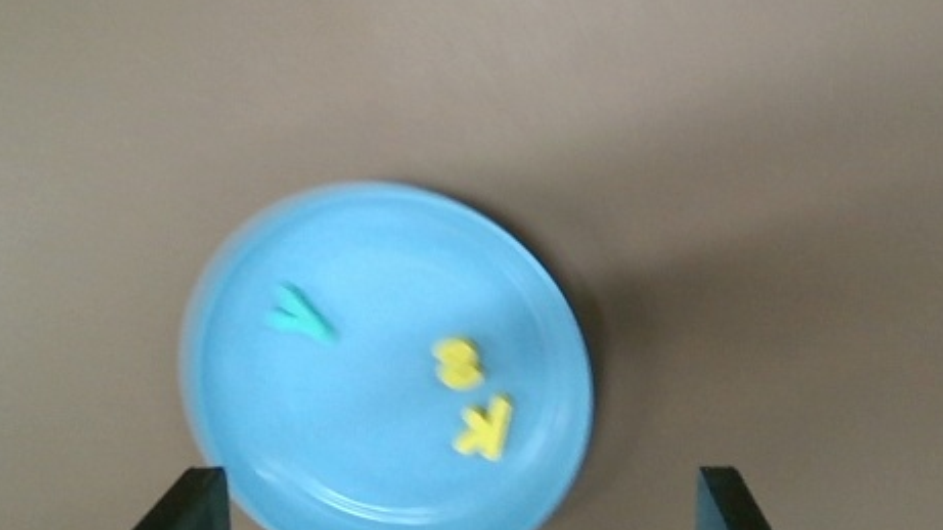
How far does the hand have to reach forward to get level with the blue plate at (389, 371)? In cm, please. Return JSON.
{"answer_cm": 22.5}
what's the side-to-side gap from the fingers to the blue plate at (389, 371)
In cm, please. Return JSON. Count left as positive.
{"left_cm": 5.3}
